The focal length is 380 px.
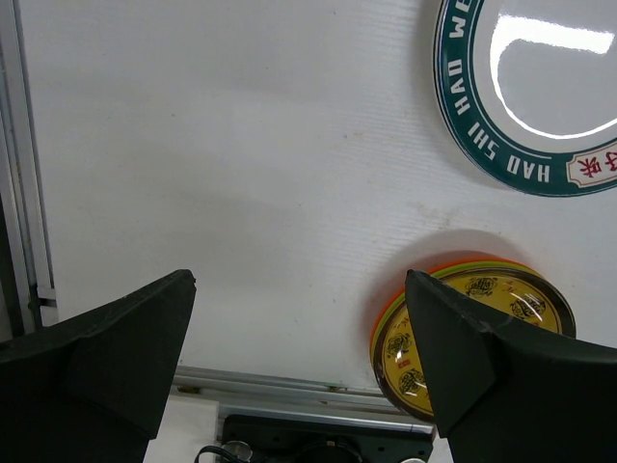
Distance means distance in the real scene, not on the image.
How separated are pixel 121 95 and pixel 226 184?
8.3 cm

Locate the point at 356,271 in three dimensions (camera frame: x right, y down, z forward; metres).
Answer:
(0.034, 0.026, 0.283)

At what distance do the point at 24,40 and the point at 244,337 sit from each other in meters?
0.243

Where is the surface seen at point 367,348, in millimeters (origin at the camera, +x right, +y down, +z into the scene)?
(47, 93, 313)

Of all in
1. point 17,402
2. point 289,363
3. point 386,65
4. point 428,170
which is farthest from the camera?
point 289,363

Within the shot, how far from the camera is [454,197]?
0.261 meters

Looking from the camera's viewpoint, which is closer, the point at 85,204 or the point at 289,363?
the point at 85,204

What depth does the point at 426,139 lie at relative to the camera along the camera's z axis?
0.803 ft

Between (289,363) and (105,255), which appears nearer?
(105,255)

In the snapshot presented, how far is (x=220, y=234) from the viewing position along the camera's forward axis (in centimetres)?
27.0

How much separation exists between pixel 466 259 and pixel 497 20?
15.4cm

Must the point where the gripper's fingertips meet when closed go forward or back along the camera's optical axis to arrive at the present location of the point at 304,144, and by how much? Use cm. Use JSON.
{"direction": "forward", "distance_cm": 9.6}

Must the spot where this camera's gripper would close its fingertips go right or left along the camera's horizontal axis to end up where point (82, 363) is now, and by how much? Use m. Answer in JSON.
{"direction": "left", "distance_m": 0.042}

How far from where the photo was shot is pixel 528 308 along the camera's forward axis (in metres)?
0.278

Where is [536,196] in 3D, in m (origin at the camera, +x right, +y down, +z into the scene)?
(0.158, -0.028, 0.262)

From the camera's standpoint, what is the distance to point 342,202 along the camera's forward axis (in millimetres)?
262

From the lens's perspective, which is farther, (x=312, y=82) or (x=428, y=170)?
(x=428, y=170)

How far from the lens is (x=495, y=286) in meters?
0.271

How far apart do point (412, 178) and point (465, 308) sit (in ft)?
0.557

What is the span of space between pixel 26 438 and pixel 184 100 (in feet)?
0.685

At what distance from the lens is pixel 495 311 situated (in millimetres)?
97

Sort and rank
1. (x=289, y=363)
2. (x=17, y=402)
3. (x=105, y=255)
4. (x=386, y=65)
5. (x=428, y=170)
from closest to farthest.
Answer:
(x=17, y=402)
(x=386, y=65)
(x=428, y=170)
(x=105, y=255)
(x=289, y=363)

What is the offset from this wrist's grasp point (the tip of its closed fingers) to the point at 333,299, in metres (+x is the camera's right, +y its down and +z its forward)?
(0.023, 0.032, 0.144)

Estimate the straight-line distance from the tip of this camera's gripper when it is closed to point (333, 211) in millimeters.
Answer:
121

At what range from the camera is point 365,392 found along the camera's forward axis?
1.093 feet

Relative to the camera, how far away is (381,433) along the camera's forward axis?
0.357m

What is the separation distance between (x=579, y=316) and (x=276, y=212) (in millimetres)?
260
